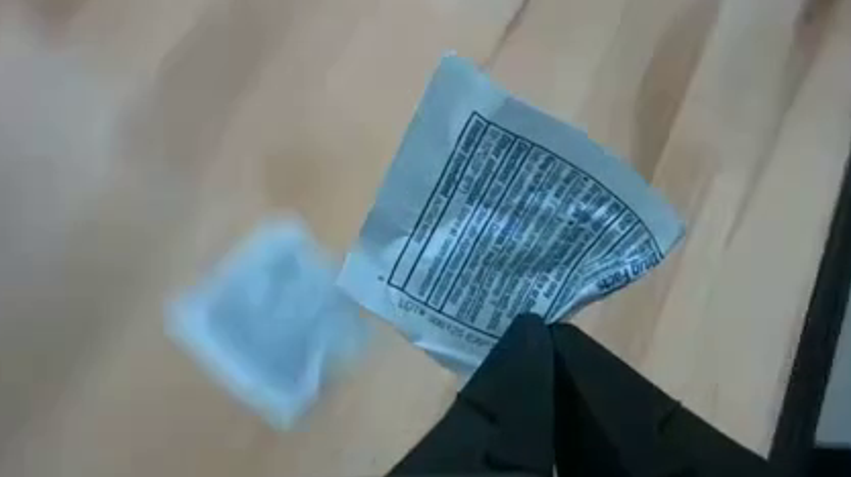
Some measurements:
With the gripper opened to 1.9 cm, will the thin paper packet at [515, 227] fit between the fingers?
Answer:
no
